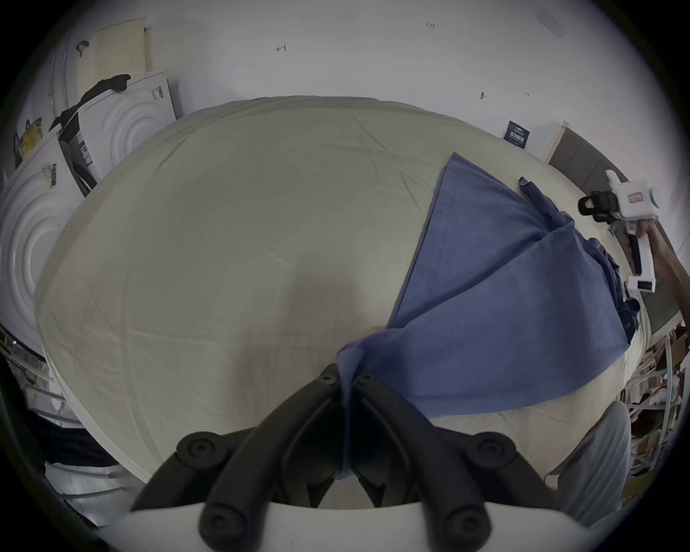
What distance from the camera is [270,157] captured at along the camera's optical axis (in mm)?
251

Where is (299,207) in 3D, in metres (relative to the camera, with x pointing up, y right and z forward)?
(0.069, -0.045, 0.191)

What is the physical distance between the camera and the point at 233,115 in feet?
1.41

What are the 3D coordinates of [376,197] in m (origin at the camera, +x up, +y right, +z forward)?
(0.085, 0.034, 0.207)

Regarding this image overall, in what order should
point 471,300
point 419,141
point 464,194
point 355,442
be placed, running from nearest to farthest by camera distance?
1. point 355,442
2. point 471,300
3. point 464,194
4. point 419,141

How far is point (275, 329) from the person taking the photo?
125mm

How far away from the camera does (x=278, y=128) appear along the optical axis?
0.33m

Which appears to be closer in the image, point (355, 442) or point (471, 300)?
point (355, 442)

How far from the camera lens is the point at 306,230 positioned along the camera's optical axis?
0.17 meters

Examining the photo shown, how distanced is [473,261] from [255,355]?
7.71 inches

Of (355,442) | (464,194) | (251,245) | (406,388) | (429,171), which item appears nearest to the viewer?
(355,442)

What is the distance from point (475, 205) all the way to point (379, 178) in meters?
0.13

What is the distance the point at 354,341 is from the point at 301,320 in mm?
37

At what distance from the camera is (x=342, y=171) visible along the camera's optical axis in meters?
0.23

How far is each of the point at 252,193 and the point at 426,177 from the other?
0.22m

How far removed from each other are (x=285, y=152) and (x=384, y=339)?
28.8 centimetres

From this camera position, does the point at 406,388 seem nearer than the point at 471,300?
Yes

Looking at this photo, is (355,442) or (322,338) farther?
(322,338)

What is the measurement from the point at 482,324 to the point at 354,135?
14.07 inches

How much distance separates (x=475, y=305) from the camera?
0.446 ft

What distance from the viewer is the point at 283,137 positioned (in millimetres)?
297

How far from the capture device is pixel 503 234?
0.635ft

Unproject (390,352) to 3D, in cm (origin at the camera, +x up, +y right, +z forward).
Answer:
(-4.6, 2.8, 11.8)
